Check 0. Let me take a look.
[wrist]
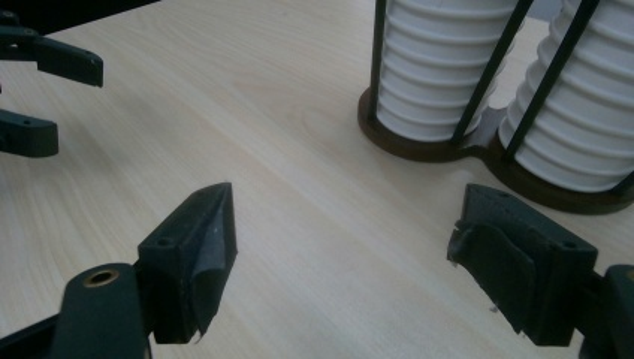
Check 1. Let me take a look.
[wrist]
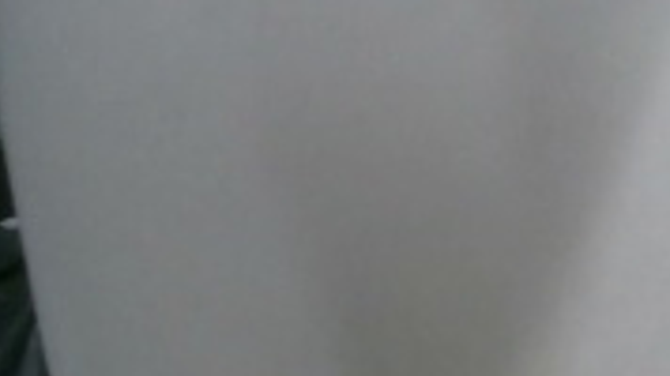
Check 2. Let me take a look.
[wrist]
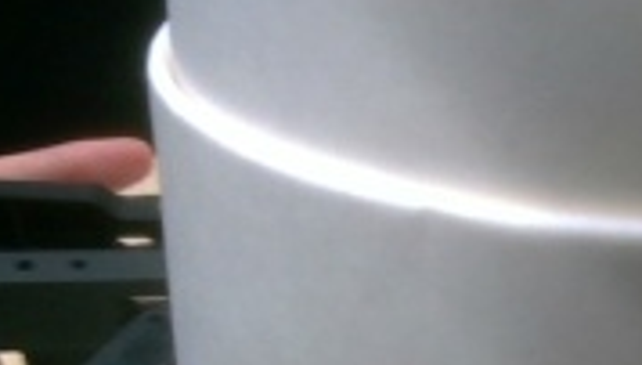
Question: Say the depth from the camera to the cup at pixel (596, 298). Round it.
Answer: 4 cm.

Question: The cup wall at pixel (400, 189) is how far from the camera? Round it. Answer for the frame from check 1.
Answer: 5 cm.

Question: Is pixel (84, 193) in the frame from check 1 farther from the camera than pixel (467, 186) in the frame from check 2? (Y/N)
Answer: Y.

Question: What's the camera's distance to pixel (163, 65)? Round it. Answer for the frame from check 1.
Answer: 5 cm.

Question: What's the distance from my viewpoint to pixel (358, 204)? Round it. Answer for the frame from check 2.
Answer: 4 cm.

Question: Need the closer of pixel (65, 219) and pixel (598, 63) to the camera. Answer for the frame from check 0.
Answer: Pixel (598, 63).

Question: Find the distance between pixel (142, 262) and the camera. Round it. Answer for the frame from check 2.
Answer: 17 cm.

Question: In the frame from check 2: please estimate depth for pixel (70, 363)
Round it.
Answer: 18 cm.

